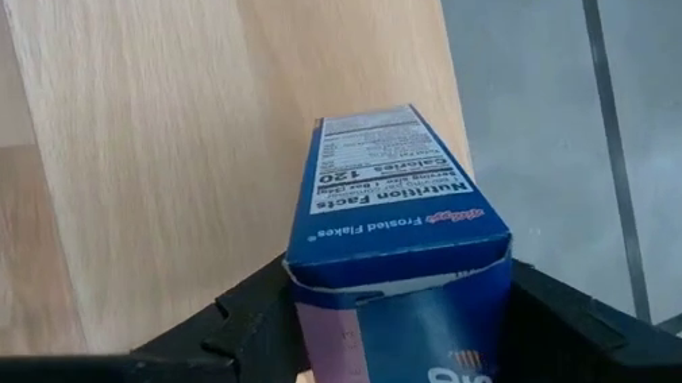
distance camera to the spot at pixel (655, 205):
66.6 in
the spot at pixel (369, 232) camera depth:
3.4 in
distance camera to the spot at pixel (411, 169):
4.4 in
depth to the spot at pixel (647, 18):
66.0 in
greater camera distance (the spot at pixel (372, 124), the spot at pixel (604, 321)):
the spot at pixel (372, 124)
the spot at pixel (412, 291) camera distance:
3.1 in
